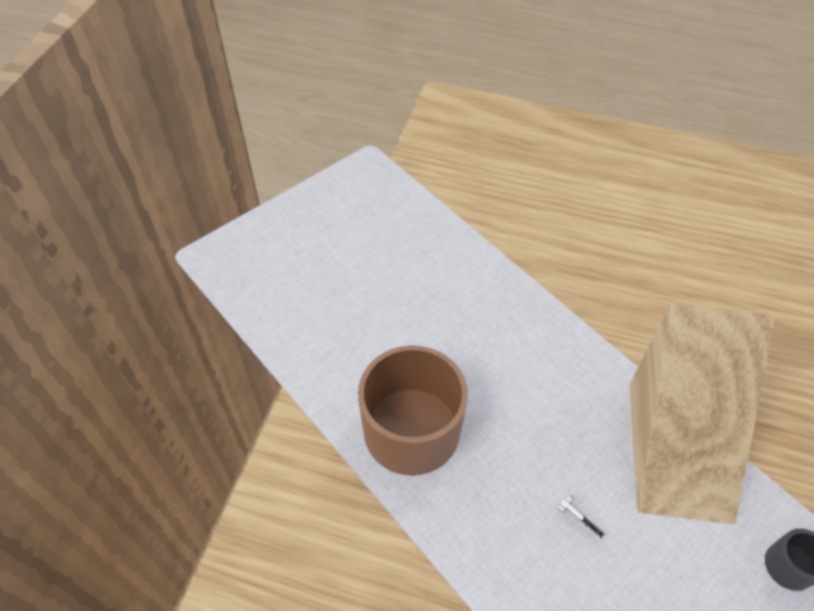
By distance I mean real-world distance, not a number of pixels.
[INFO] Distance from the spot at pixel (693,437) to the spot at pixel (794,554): 4 in
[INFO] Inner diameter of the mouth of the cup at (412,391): 3 in
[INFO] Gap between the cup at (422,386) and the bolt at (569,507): 3 in
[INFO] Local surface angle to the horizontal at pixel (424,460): 88°
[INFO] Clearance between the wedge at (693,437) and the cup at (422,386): 5 in
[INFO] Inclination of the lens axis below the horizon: 54°
